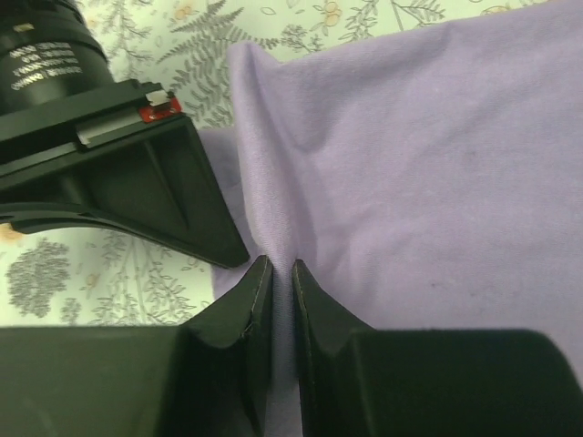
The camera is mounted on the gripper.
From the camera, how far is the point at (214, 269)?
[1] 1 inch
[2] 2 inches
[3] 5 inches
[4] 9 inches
[4]
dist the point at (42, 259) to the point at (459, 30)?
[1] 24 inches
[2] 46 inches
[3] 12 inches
[3]
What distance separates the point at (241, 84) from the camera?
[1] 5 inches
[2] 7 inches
[2]
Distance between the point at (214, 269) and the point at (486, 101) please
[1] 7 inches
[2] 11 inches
[1]
